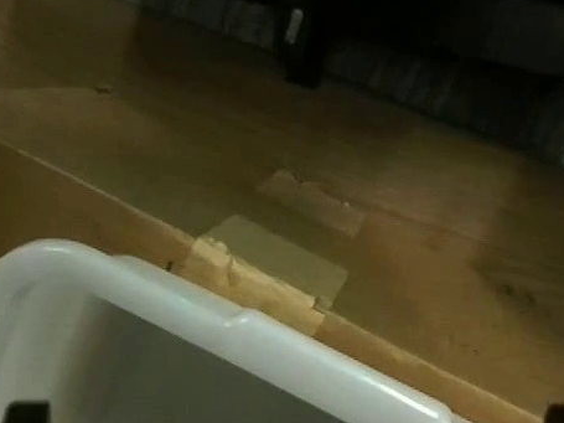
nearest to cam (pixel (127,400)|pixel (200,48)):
Pixel (127,400)
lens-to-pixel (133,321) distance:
384 millimeters
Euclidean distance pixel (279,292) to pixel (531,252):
304 millimeters
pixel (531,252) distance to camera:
661 millimeters
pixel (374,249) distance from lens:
607 millimeters
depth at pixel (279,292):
407 millimeters
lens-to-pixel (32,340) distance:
359 millimeters
